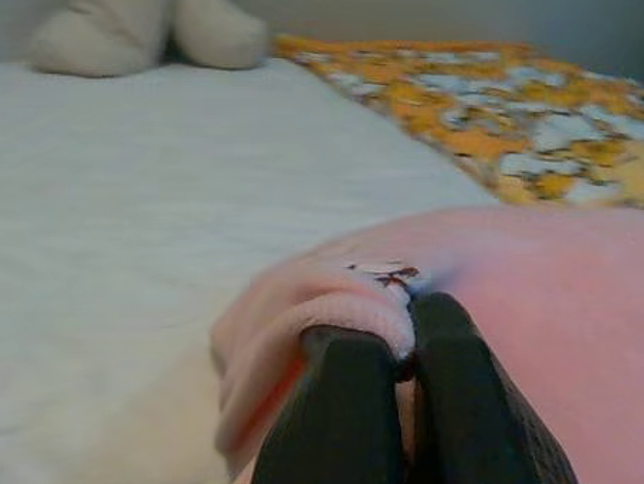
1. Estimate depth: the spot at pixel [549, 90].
The depth is 123.9 centimeters.
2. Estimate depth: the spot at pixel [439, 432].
The depth is 6.4 centimeters.
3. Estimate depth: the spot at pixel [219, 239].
The depth is 58.8 centimeters.
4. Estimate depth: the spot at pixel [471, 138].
The depth is 88.8 centimeters.
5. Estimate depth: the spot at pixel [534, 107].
The depth is 110.1 centimeters.
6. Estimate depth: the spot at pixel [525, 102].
The depth is 113.2 centimeters.
